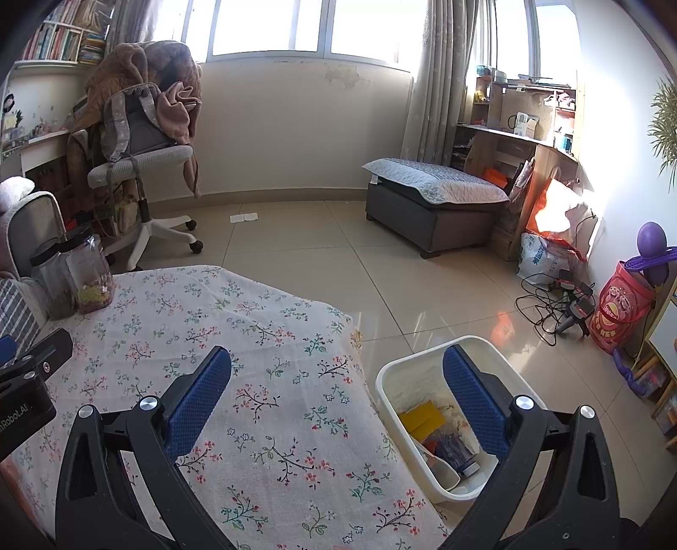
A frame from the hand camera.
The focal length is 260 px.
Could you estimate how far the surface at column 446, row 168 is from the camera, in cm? 134.9 cm
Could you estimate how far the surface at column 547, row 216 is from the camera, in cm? 97.5 cm
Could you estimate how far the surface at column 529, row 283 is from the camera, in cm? 105.6 cm
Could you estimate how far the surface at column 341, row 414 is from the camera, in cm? 26.1 cm
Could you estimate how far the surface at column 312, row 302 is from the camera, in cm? 45.6 cm
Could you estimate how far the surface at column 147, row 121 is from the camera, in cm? 73.1 cm
